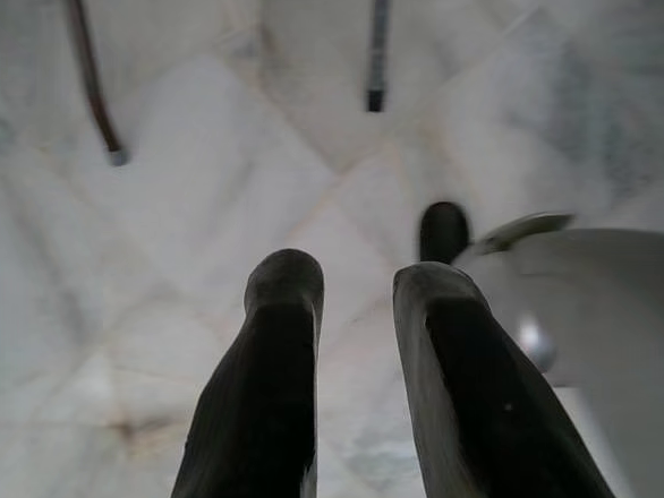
distance from camera to pixel (107,471), in cm? A rough figure will do. Number only. Answer: 71
What depth does the camera see pixel (301,166) at, in cm? A rough figure will do. Number only. Answer: 63
depth of the marble floor at (185,209)
Report lengths in cm. A rough figure will do. Number only. Answer: 65
At what distance from the camera does pixel (386,109) appear, in cm? A rough figure will do. Number only. Answer: 61
How far back from the lens is pixel (65,257), in cm? A rough figure will do. Number only. Answer: 69
I want to know how far pixel (118,387) is from the camera. Report lengths in cm. A rough figure will do. Number only. Answer: 70
Looking at this photo, what's the depth of pixel (394,157), in cm? A rough figure will do. Number only. Answer: 62
What distance is pixel (301,180) from the camera at, in cm? A rough figure will do. Number only. Answer: 63
